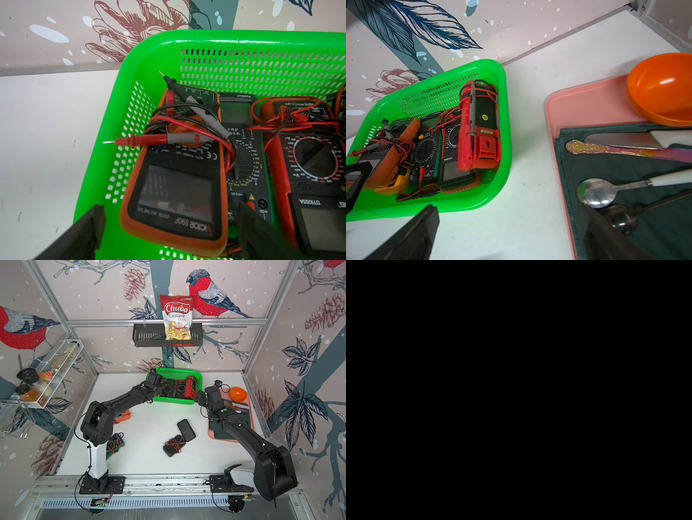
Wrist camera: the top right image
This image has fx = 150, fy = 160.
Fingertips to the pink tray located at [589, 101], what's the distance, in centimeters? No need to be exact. around 28 centimeters
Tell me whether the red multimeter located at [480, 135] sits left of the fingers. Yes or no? yes
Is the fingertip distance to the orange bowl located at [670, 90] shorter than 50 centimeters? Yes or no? yes
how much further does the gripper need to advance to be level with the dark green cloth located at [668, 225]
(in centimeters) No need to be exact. around 5 centimeters
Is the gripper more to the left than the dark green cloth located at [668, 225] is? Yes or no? yes
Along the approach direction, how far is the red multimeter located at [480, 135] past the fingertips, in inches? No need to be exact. around 7 inches
